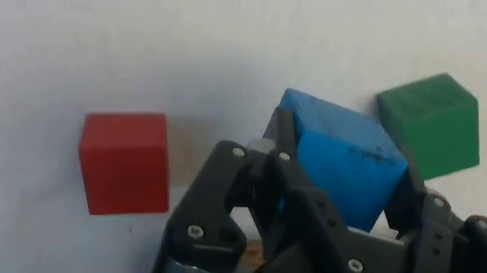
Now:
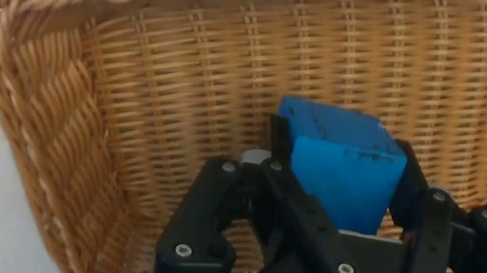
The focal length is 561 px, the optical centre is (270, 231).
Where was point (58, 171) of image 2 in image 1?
out of view
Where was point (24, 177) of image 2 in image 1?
out of view
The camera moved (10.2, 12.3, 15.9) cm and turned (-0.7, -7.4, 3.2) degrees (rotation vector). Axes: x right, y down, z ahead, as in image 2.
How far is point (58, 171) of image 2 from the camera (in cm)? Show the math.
In image 1: out of view, so can't triangulate
Depth: about 28.2 cm
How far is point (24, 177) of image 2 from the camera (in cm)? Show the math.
In image 1: out of view, so can't triangulate
Depth: about 27.1 cm
